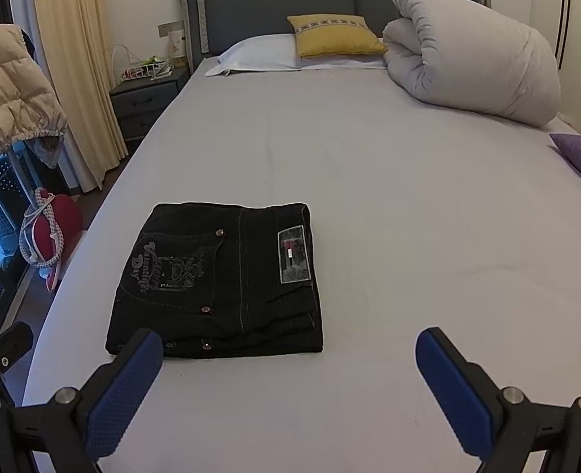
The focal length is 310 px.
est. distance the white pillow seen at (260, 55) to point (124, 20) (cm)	107.7
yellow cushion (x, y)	(335, 34)
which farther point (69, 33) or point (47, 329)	point (69, 33)
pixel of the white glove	Can't see any white glove
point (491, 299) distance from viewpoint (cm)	35.8
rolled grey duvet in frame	True
